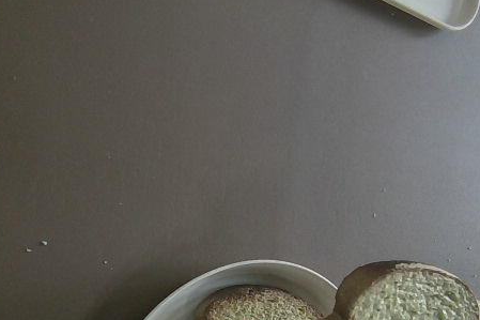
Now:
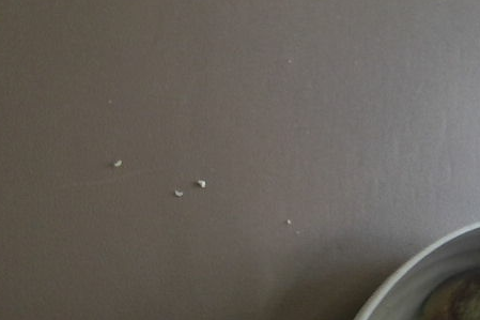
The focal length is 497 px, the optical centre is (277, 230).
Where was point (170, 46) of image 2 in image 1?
[21, 155]
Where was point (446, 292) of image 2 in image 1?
[206, 304]
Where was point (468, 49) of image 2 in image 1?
[247, 135]
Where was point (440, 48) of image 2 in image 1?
[225, 136]
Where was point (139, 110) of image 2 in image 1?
[0, 199]
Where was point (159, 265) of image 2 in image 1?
[16, 294]
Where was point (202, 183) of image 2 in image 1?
[45, 242]
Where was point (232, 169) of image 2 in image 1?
[65, 232]
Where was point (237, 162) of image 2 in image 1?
[69, 227]
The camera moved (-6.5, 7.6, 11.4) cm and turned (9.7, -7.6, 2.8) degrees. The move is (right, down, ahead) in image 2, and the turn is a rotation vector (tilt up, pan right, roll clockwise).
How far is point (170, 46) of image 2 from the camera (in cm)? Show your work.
Match in image 1: (21, 155)
Lens distortion: small
Corrected for the turn = (21, 155) rotated by (-9.7, 7.6, -2.8) degrees = (100, 252)
Shift in y = 252 − 46 = 206 px
Pixels from centre = 252 − 230 = 22 px
Depth = (focal length × move down − pixels from centre × move ahead) ÷ shift = (497 × 7.6 − 22 × 11.4) ÷ 206 = (3777.2 − 250.8) ÷ 206 = 3526.4 ÷ 206 = 17.1 cm
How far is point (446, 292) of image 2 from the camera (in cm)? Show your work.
Match in image 1: (206, 304)
Lens distortion: small
Corrected for the turn = (206, 304) rotated by (-9.7, 7.6, -2.8) degrees = (277, 394)
Shift in x = 277 − 446 = -169 px
Pixels from centre = 277 − 277 = 0 px
Depth = (focal length × move right − pixels from centre × move ahead) ÷ shift = (497 × (-6.5) − 0 × 11.4) ÷ (-169) = (-3230.5 − 0) ÷ (-169) = -3230.5 ÷ (-169) = 19.1 cm
